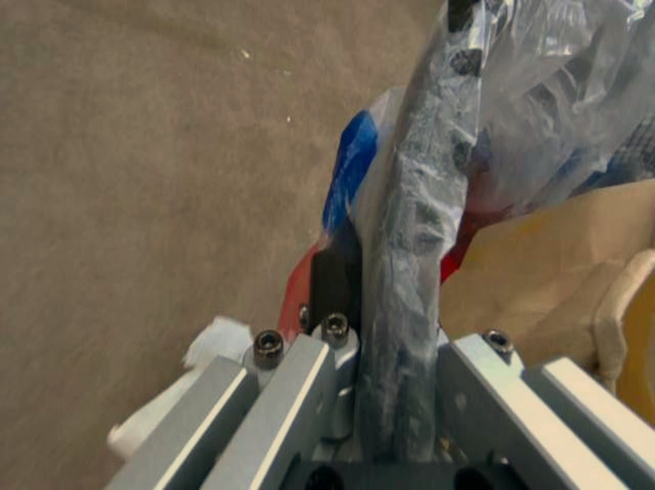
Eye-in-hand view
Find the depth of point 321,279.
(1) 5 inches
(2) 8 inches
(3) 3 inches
1
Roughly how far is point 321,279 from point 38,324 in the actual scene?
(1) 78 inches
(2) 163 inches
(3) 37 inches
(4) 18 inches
4
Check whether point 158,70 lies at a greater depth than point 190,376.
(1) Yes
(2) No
1
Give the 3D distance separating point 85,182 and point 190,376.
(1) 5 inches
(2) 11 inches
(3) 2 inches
2
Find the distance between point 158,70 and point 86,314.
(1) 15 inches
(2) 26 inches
1
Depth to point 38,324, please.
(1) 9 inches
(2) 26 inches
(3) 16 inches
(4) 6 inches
3
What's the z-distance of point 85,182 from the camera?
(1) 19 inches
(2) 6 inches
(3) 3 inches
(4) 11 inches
1
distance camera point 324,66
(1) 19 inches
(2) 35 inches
2
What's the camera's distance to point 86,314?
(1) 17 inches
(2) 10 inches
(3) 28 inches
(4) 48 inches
1
